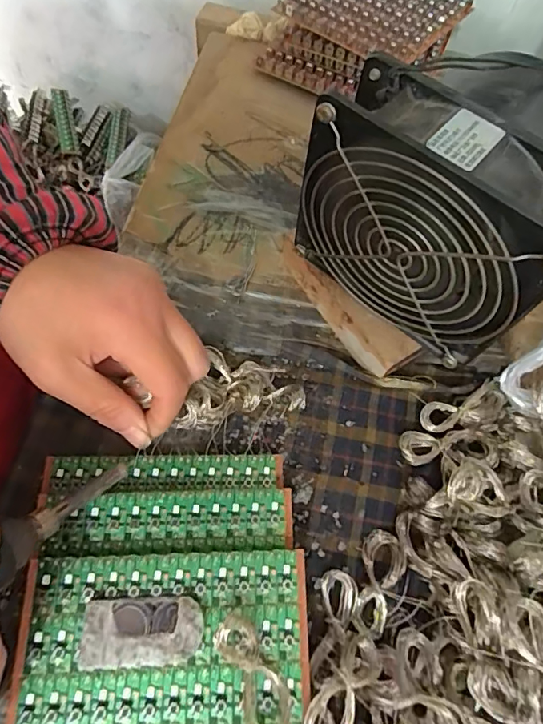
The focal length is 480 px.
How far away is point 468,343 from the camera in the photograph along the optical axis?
24.3cm

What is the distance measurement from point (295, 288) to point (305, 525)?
0.146 m

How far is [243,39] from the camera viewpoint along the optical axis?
40.7 cm

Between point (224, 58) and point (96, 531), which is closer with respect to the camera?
point (96, 531)

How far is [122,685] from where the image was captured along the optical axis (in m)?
0.233

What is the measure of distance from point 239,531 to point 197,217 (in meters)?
0.211

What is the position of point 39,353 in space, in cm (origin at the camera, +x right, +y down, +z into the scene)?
(-11.0, -0.8, 23.0)

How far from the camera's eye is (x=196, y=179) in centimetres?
35.1

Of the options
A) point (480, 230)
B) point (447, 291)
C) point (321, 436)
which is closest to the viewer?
point (480, 230)

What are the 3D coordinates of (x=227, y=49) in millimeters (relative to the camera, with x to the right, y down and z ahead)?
(-42, -298, 403)

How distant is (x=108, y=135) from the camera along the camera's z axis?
634 millimetres

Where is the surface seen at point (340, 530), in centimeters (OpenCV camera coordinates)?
(3.8, 8.6, 28.0)

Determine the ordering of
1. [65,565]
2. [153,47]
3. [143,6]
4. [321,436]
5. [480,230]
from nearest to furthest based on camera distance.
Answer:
[480,230], [65,565], [321,436], [143,6], [153,47]

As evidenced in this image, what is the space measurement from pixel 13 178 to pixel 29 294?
0.081 meters

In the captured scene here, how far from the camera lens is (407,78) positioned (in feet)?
0.601

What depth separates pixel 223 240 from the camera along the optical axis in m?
0.335

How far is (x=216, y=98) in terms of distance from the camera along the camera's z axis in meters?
0.380

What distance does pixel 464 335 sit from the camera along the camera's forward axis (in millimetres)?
235

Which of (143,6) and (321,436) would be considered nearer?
(321,436)

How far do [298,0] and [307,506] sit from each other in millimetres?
387

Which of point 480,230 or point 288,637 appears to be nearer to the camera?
point 480,230

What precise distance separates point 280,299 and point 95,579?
0.183m

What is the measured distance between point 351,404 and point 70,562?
0.549ft
